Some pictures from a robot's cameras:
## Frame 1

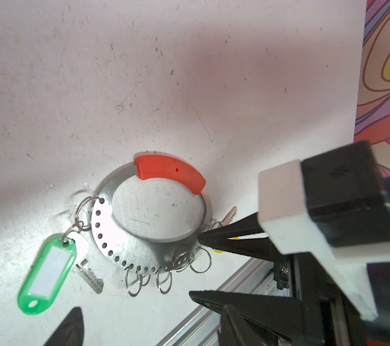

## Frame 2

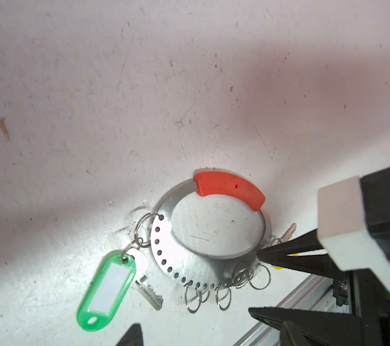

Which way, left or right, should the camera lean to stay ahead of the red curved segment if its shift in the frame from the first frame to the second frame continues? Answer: right
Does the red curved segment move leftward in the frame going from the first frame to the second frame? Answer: no
